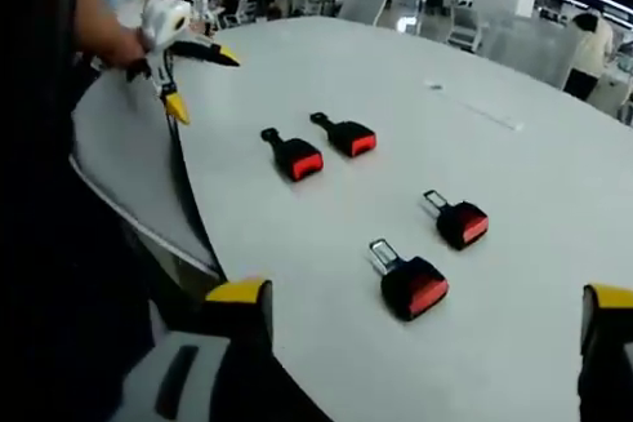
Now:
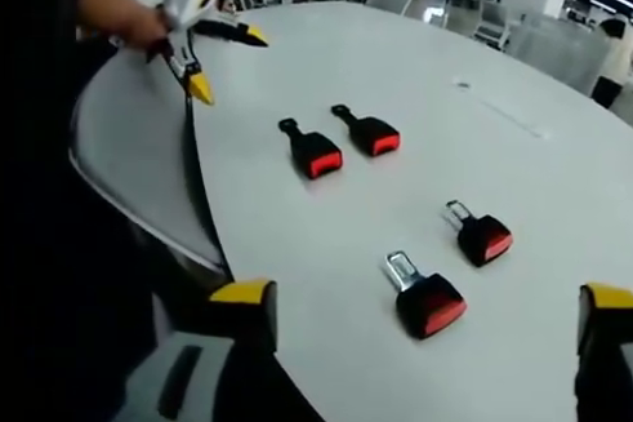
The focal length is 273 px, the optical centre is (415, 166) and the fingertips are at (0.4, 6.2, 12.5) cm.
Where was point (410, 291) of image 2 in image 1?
[393, 274]
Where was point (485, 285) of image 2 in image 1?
[466, 266]
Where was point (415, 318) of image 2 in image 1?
[400, 300]
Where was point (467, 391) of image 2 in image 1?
[460, 371]
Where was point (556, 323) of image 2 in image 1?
[544, 300]
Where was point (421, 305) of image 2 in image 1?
[405, 287]
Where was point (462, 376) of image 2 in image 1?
[453, 355]
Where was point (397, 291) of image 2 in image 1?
[381, 275]
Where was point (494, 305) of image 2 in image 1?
[477, 284]
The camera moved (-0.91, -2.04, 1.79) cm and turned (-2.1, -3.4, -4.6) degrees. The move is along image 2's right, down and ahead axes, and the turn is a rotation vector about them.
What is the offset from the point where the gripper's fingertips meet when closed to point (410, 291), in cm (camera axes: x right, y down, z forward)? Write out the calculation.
Match in image 1: (393, 274)
Lens distortion: too large to triangulate
Estimated depth ~ 21.7 cm
Right of the camera ~ -0.5 cm
Down from the camera ~ 10.7 cm
Offset = (right, down, depth) - fingertips = (-0.5, 10.7, 21.7) - (0.4, 6.2, 12.5) = (-0.9, 4.5, 9.2) cm
Would the fingertips close on that exact spot? no
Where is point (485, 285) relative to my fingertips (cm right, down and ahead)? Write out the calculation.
Match in image 1: (466, 266)
Lens distortion: too large to triangulate
Estimated depth ~ 25.6 cm
Right of the camera ~ 7.2 cm
Down from the camera ~ 12.4 cm
Offset = (right, down, depth) - fingertips = (7.2, 12.4, 25.6) - (0.4, 6.2, 12.5) = (6.8, 6.2, 13.1) cm
Would the fingertips close on that exact spot? no
